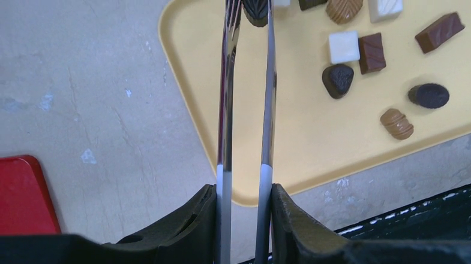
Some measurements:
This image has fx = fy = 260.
Which thirds line would the dark chocolate at 338,73 have to cross the centre of the frame to reach: right or left?
A. left B. right
A. left
Turned upside down by a half turn, would the image show the tray at 334,142 in its left half?
A. no B. yes
B. yes
If we cropped this photo down to only its right half, would the part of the tray at 334,142 still be in it?
A. yes B. no
A. yes
Moving sideways at a steady speed, the dark chocolate at 338,73 would exit the picture slowest by heading which way, right or left?
A. left B. right
A. left
